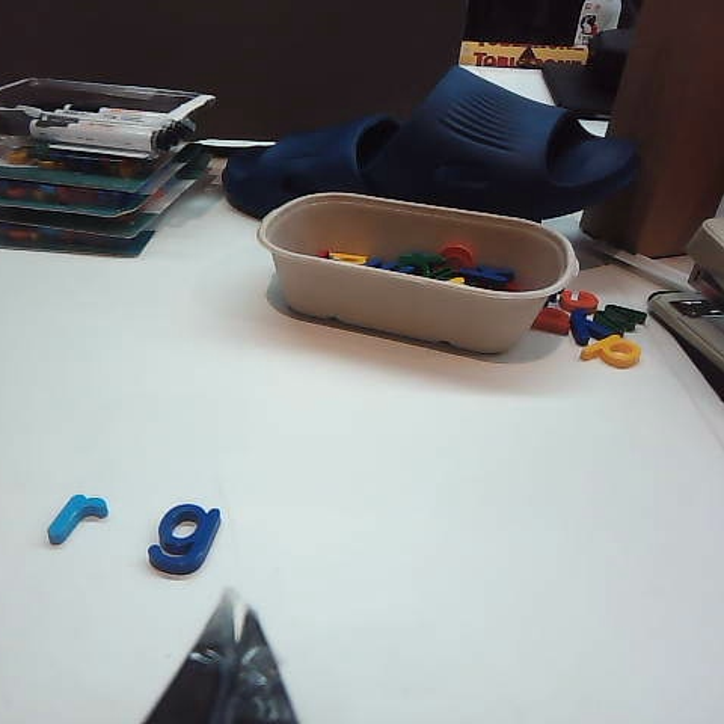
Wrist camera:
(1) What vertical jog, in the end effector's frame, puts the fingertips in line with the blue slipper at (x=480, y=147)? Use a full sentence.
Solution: The up/down move of the end effector in its own frame that lines it up with the blue slipper at (x=480, y=147) is 3.9 cm down.
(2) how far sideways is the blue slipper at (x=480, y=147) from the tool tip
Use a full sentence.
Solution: The TCP must translate sideways to align with the blue slipper at (x=480, y=147), by 12.3 cm right.
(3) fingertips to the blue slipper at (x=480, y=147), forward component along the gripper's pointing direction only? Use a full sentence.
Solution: Along where the gripper points, the separation between its tips and the blue slipper at (x=480, y=147) is 41.5 cm.
